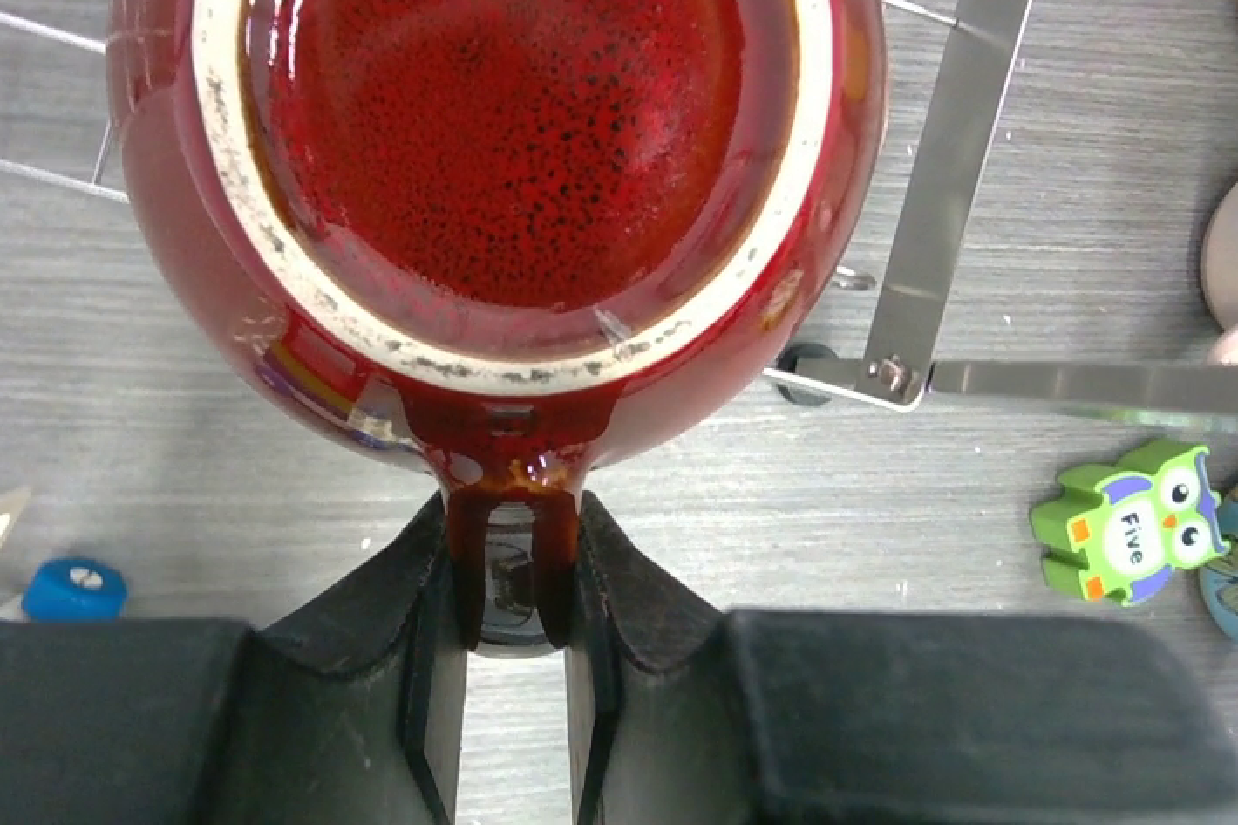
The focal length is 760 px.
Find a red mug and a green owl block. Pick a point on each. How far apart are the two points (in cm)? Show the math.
Red mug: at (497, 196), depth ≈ 9.8 cm
Green owl block: at (1129, 529), depth ≈ 29.3 cm
Gap in the image plane ≈ 25.2 cm
Depth gap = 29.3 − 9.8 = 19.5 cm
Total distance = √(gap in the image plane² + depth gap²) = √(25.2² + 19.5²) = 31.9 cm
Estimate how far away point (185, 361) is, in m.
0.247
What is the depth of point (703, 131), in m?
0.097
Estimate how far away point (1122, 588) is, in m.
0.297
